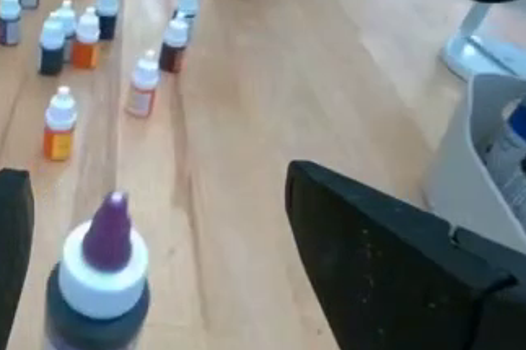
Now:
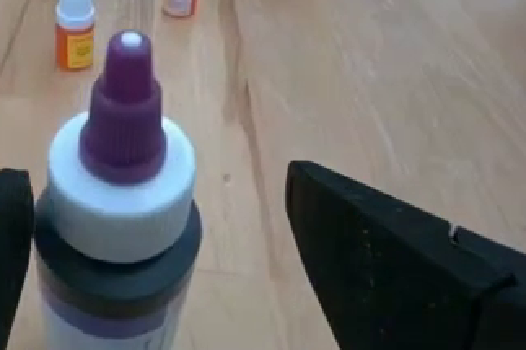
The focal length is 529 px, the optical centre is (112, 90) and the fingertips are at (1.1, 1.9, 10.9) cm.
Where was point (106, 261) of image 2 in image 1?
[90, 317]
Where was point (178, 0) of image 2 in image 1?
[139, 104]
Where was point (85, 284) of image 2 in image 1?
[76, 329]
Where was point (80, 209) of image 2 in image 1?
[78, 283]
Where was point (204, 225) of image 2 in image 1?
[153, 294]
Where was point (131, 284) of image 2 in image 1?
[104, 332]
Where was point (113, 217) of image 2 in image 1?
[97, 290]
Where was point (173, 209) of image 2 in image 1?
[133, 287]
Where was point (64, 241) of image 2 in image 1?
[65, 302]
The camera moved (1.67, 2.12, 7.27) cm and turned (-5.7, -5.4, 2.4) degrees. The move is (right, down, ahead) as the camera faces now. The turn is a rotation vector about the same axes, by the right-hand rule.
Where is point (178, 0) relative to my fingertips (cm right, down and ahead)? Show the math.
Same point in image 1: (139, 104)
Lens distortion: small
With the camera's turn undone = (139, 104) rotated by (5.7, 5.4, -2.4) degrees = (189, 49)
Shift in y = 49 − 0 = 49 px
Pixels from centre = 49 − 90 = -41 px
Depth = (focal length × move down − pixels from centre × move ahead) / shift = (529 × 2.12 − (-41) × 7.27) / 49 = (1121.48 − (-298.07)) / 49 = 1419.55 / 49 = 29.0 cm
Right of the camera = (x − centre x) × depth / focal length = (178 − 112) × 29.0 / 529 = 3.6 cm
Down from the camera = (y − centre y) × depth / focal length = (0 − 90) × 29.0 / 529 = -4.9 cm
From the fingertips = (right, down, depth) − fingertips = (3.6, -4.9, 29.0) − (1.1, 1.9, 10.9) = (2.5, -6.8, 18.1) cm
Between the fingers? no
